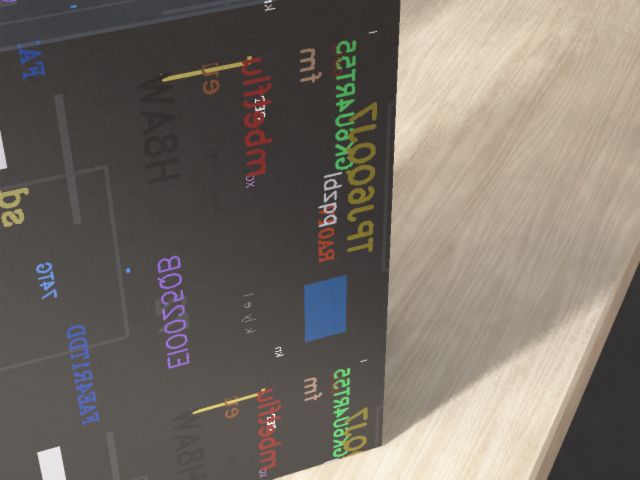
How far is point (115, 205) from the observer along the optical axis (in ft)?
1.217

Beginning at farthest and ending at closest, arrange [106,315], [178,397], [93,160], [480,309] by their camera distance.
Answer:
[480,309], [178,397], [106,315], [93,160]

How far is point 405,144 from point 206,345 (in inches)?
10.34

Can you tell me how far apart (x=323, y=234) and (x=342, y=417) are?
0.089 meters

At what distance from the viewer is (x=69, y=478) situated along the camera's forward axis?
0.430 m

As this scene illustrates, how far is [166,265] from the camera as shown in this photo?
39.2 cm

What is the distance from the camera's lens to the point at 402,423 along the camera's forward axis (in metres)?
0.495

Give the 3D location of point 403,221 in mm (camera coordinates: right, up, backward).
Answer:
(40, 9, -600)

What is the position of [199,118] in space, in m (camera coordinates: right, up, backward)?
(-0.035, 0.035, -0.364)

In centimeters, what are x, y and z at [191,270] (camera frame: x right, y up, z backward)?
(-4.1, -1.0, -39.7)

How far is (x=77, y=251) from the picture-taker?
37.5cm

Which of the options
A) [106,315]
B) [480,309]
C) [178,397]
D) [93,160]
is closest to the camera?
[93,160]

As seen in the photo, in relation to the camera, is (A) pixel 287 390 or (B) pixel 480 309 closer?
(A) pixel 287 390

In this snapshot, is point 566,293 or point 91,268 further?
point 566,293

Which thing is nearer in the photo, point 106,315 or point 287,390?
point 106,315

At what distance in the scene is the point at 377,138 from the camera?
39.4cm

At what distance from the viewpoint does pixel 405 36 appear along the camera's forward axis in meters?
0.744

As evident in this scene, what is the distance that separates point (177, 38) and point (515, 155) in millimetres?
330

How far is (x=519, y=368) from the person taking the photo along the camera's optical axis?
520 millimetres

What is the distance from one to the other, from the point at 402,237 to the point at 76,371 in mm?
225

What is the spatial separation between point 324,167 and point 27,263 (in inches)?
3.77

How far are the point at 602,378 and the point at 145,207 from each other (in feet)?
3.081

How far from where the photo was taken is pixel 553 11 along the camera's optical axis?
0.768 metres
